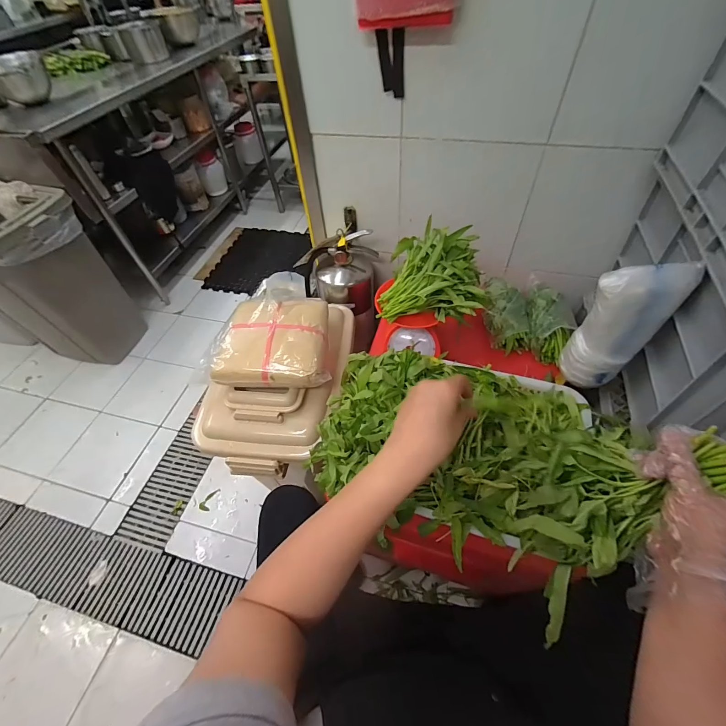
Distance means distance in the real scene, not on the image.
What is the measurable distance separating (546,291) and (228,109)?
2335 mm

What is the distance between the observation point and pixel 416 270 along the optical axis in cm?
70.1

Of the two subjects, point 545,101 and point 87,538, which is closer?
point 545,101

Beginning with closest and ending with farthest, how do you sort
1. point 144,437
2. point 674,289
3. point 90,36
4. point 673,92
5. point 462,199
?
point 674,289
point 673,92
point 462,199
point 144,437
point 90,36

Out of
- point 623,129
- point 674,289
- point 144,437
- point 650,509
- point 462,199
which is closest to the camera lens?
point 650,509

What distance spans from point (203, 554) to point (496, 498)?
3.495 ft

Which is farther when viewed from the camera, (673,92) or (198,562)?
(198,562)

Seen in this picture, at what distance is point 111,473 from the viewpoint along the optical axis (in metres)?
1.35

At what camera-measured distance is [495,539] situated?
18.73 inches

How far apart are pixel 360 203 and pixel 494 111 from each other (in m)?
0.38

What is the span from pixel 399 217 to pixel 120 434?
1432 mm

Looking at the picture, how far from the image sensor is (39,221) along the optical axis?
120.9 centimetres

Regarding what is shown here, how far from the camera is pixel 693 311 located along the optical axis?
0.51 metres

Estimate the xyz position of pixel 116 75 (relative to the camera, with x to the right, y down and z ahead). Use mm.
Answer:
(-1297, -1511, 1790)

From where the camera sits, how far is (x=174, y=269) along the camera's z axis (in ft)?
6.69

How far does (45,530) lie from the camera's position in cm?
124.3

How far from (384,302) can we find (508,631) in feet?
1.96

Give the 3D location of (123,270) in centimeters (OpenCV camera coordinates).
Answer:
(-153.1, -59.0, 217.7)

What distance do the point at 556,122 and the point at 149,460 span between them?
1.67 m

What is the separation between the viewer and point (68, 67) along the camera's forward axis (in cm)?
169.2

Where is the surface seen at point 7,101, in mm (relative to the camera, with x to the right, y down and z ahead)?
(-1441, -1059, 1379)

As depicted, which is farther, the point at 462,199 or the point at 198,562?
the point at 198,562

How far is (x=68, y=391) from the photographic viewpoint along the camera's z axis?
162.7 cm
